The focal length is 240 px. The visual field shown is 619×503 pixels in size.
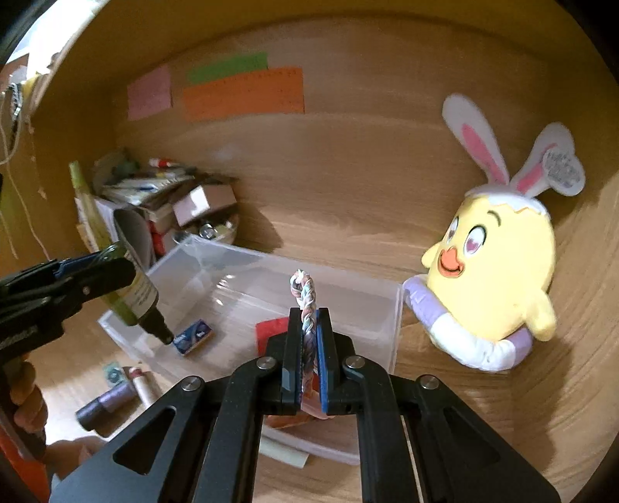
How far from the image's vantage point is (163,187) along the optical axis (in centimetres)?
28.4

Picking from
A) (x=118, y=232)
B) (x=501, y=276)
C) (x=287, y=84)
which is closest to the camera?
(x=501, y=276)

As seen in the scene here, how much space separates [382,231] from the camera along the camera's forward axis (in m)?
0.320

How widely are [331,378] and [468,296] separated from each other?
158mm

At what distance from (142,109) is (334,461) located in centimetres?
59.8

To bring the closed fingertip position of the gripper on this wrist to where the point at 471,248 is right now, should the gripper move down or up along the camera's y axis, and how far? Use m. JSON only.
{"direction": "up", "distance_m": 0.044}

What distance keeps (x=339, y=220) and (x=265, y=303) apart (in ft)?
0.501

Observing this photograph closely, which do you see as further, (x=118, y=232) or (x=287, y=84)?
(x=118, y=232)

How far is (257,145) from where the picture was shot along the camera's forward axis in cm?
30.7

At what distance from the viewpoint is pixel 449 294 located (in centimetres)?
18.3

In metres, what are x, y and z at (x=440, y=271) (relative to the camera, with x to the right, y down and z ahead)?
(0.131, 0.014, 0.207)

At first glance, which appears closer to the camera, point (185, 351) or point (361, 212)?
point (185, 351)

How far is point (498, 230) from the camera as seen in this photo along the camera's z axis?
14.9 cm

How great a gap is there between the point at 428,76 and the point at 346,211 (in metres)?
0.213

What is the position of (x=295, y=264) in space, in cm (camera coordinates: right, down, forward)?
(-1.0, 0.8, 24.1)

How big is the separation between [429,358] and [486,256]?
0.432 ft

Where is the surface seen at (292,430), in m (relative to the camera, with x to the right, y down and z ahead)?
(-0.012, 0.151, 0.170)

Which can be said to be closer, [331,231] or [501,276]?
[501,276]

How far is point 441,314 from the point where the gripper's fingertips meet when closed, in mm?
122

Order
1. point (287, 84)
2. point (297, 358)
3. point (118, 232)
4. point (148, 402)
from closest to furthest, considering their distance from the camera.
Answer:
point (297, 358) → point (148, 402) → point (287, 84) → point (118, 232)

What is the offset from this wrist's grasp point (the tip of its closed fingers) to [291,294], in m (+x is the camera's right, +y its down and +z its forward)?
(-0.018, 0.008, 0.151)

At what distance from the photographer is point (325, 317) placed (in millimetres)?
110

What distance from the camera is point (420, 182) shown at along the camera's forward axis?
262 mm

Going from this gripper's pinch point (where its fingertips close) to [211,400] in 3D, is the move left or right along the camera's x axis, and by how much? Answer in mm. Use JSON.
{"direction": "left", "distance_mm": 31}

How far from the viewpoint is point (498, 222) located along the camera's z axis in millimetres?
150

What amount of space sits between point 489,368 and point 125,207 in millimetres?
459

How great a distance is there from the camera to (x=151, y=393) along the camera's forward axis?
178 mm
